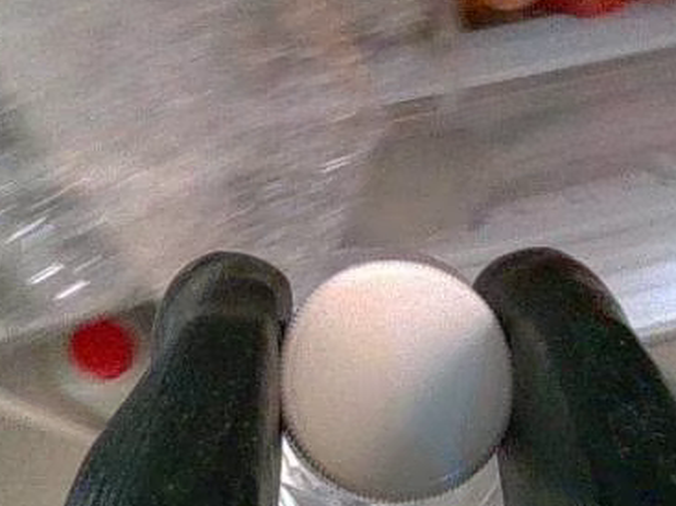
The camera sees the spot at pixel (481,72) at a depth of 0.404 metres.
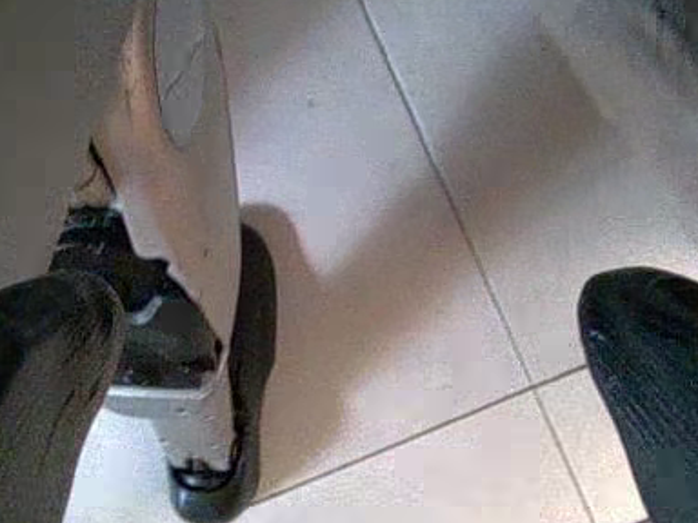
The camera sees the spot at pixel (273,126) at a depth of 0.533 metres.
